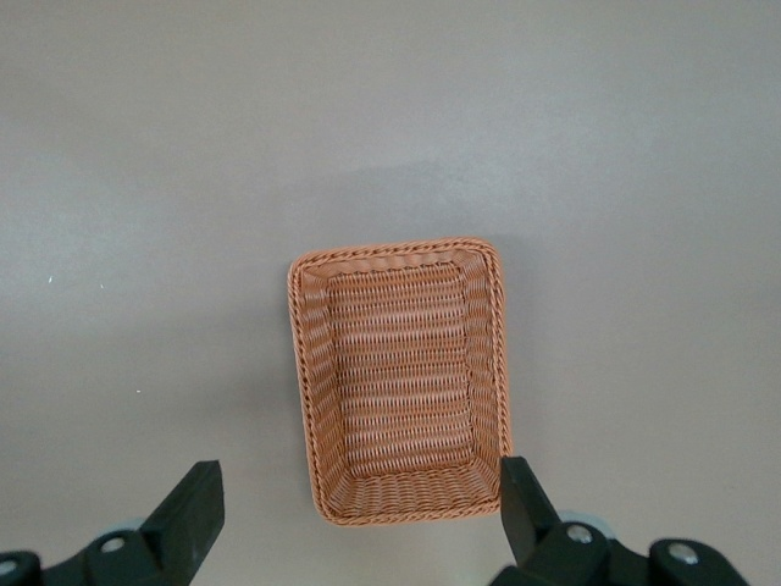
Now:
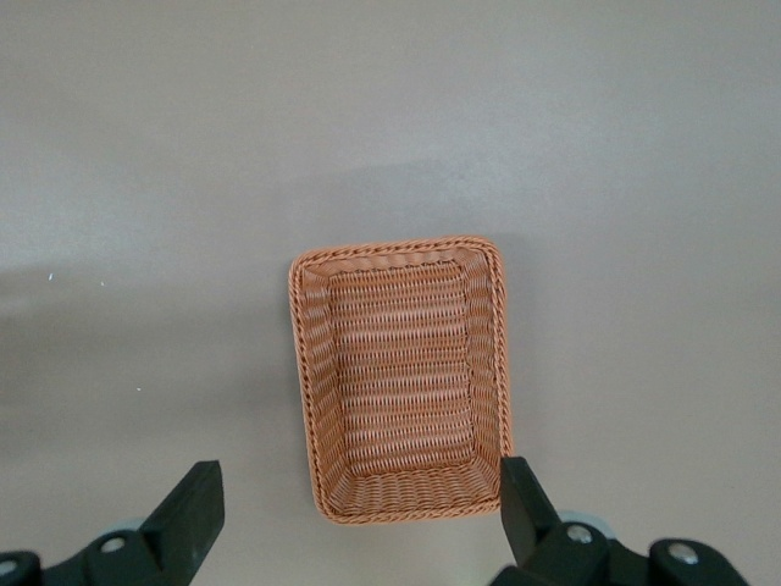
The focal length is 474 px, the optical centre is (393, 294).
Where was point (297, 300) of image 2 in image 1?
[296, 302]
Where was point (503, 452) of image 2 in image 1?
[502, 453]
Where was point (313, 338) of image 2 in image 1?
[312, 340]
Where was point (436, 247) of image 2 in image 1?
[434, 248]
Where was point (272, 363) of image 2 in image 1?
[272, 365]
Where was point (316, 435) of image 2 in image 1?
[316, 436]
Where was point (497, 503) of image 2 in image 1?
[496, 504]
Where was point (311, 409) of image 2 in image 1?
[311, 411]
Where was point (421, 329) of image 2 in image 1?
[420, 330]
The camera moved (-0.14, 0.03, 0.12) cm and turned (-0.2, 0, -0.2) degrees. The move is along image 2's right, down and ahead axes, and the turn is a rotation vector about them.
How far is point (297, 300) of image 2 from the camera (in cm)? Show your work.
In image 1: (296, 302)
Lens distortion: small
With the camera's turn undone = (296, 302) rotated by (0.2, 0, 0.2) degrees = (296, 300)
Disparity in x = 296 − 297 = -1 px, too small to triangulate
Depth by eye ≈ 54.9 cm
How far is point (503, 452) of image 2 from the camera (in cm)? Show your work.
In image 1: (502, 453)
Lens distortion: small
With the camera's turn undone = (502, 453) rotated by (0.2, 0, 0.2) degrees = (501, 452)
Disparity in x = 501 − 503 = -2 px, too small to triangulate
Depth by eye ≈ 56.8 cm
